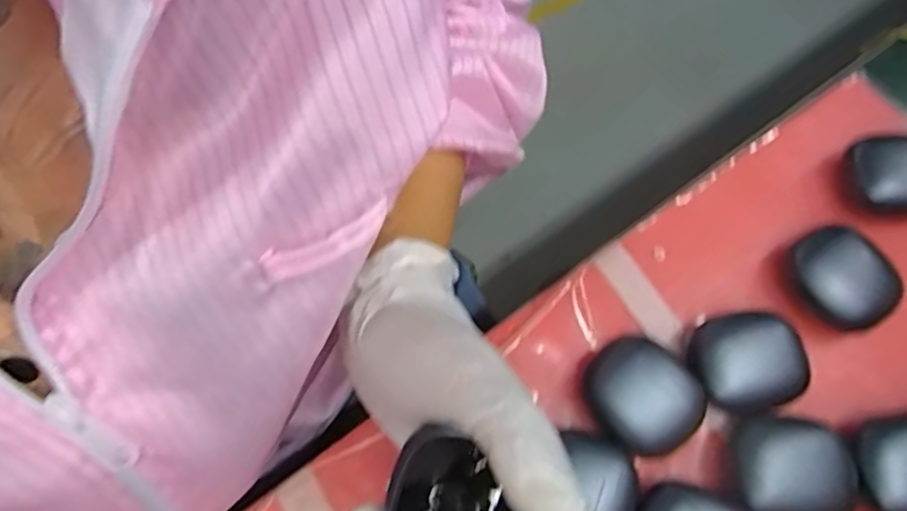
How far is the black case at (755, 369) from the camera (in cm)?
30.2
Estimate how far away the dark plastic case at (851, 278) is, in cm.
32.2
